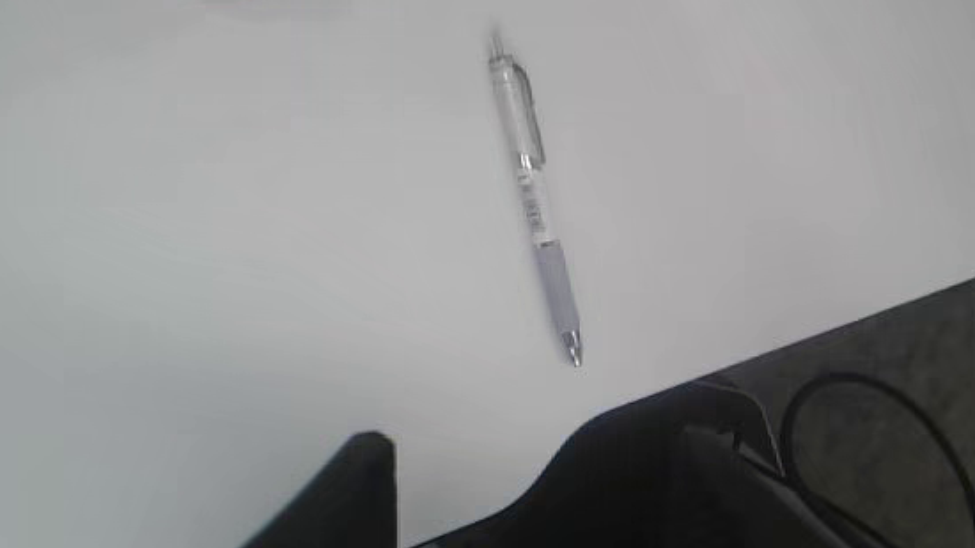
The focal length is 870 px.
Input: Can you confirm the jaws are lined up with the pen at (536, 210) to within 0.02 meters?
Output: No.
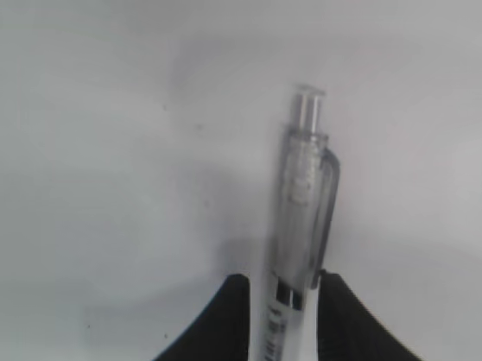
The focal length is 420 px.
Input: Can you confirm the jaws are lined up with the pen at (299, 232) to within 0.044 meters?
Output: Yes.
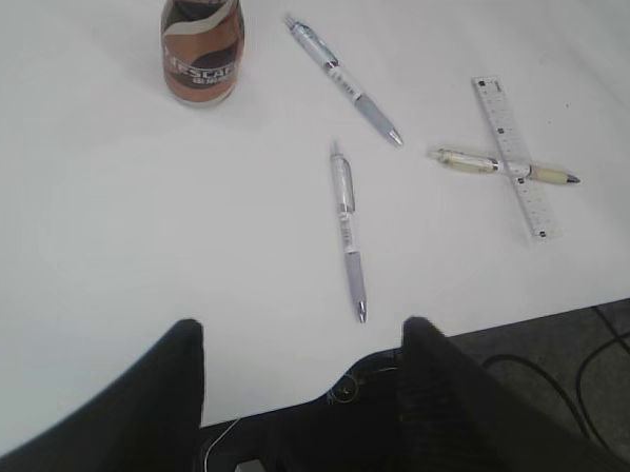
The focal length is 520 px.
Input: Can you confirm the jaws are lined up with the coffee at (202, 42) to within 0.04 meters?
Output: No.
